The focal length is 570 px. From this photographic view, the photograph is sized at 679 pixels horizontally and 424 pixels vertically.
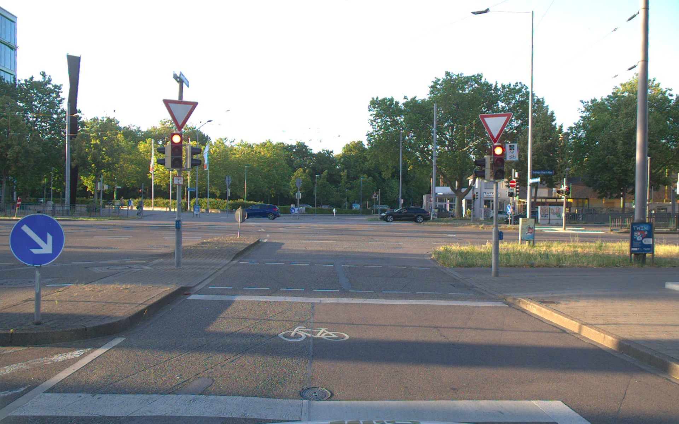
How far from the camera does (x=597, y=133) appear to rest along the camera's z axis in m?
65.3

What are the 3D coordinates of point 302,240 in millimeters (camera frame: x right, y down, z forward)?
(-1861, 1335, 25196)

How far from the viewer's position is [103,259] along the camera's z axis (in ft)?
54.1

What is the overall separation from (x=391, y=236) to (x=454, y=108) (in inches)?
1862

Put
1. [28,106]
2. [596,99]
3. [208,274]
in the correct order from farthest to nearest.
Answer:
[596,99]
[28,106]
[208,274]

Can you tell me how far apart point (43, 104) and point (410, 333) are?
76010 millimetres

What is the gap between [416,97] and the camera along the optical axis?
76032mm

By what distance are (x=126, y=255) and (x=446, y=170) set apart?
49.3 m

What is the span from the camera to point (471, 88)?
64853mm

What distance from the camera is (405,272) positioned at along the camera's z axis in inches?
572

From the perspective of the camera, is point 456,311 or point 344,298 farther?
point 344,298

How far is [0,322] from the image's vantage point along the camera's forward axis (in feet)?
22.6

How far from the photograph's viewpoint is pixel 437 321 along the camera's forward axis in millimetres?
8283

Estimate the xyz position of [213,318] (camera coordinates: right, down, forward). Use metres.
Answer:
(-1.87, 1.49, 8.09)

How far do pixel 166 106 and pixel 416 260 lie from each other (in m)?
8.77

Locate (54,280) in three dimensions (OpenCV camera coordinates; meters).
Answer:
(-6.12, 1.44, 12.02)

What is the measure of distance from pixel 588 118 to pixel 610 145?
13.7 m

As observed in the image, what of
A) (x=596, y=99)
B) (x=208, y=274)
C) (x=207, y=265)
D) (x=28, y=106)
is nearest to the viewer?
(x=208, y=274)

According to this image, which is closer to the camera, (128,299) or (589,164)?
(128,299)

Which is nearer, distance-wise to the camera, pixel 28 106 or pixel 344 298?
pixel 344 298

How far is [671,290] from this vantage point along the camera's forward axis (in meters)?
11.0

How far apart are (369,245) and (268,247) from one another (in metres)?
4.63

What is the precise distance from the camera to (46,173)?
226ft
